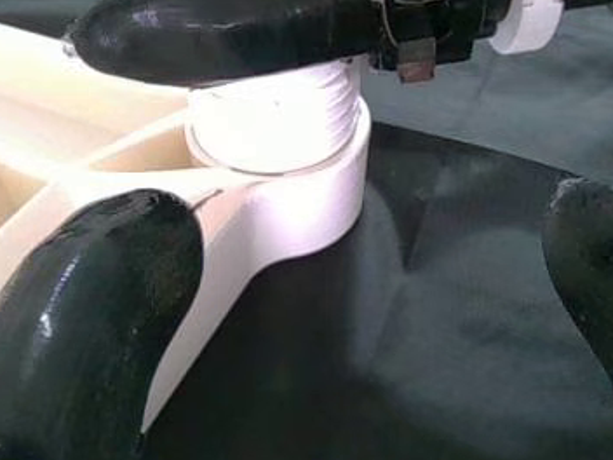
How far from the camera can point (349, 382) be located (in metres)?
0.19

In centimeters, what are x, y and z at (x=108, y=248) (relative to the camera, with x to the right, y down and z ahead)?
(-2.1, 0.2, 7.7)

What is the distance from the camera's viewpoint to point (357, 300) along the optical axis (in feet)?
0.70

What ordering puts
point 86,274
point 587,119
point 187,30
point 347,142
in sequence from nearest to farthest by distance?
point 86,274 < point 187,30 < point 347,142 < point 587,119

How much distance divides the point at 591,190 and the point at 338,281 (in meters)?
0.13

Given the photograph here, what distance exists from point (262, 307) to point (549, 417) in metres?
0.09

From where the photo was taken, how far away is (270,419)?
0.19m

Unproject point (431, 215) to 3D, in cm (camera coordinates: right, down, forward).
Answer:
(4.2, -0.5, 23.6)

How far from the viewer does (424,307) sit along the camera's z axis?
209mm

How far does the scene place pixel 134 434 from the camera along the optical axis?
0.257 feet

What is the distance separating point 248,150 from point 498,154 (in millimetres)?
112

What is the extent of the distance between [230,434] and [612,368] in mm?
120

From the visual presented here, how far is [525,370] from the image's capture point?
0.19 meters

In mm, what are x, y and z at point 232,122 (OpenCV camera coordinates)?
(-19, -27, 179)

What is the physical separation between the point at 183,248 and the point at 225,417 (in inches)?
4.24

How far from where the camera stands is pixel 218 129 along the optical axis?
0.18m

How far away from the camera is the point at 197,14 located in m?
0.14

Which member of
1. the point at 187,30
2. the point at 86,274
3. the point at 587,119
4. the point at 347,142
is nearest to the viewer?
the point at 86,274

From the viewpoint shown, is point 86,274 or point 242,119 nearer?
point 86,274

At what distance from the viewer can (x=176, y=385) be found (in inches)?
7.66

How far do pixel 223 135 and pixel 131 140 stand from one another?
0.095ft

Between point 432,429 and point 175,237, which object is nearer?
point 175,237
